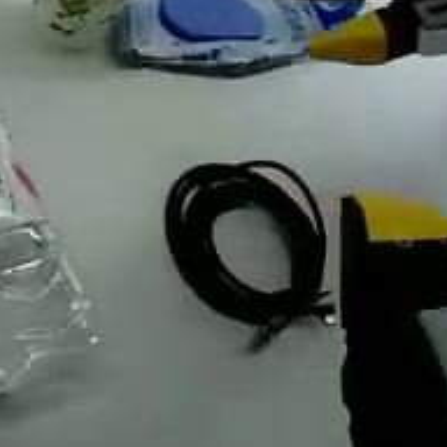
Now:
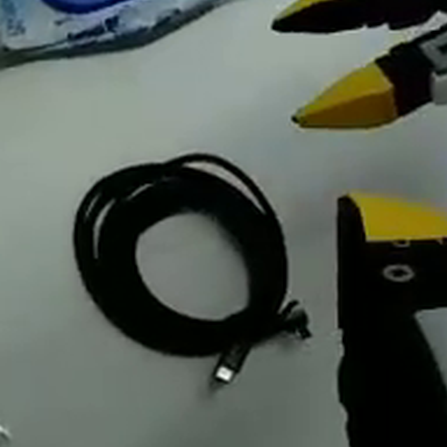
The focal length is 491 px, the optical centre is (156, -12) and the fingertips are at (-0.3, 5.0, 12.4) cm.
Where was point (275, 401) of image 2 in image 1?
[304, 372]
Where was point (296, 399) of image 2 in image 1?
[316, 376]
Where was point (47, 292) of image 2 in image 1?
[142, 244]
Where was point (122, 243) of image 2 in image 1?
[202, 220]
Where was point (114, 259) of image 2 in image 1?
[195, 232]
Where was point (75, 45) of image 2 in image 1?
[186, 64]
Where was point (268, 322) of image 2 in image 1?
[304, 304]
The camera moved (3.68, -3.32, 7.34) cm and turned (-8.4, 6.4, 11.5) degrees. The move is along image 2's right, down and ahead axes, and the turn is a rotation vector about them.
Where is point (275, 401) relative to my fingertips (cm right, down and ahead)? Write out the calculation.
Same point in image 1: (304, 372)
Lens distortion: too large to triangulate
Estimated depth ≈ 17.3 cm
Right of the camera ≈ 5.9 cm
Down from the camera ≈ 20.5 cm
Offset = (right, down, depth) - fingertips = (5.9, 20.5, 17.3) - (-0.3, 5.0, 12.4) = (6.2, 15.5, 4.9) cm
If I closed now, would that point be between the fingertips? no
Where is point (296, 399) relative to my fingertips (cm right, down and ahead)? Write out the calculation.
Same point in image 1: (316, 376)
Lens distortion: too large to triangulate
Estimated depth ≈ 17.6 cm
Right of the camera ≈ 7.1 cm
Down from the camera ≈ 20.9 cm
Offset = (right, down, depth) - fingertips = (7.1, 20.9, 17.6) - (-0.3, 5.0, 12.4) = (7.4, 15.9, 5.2) cm
If I closed now, would that point be between the fingertips? no
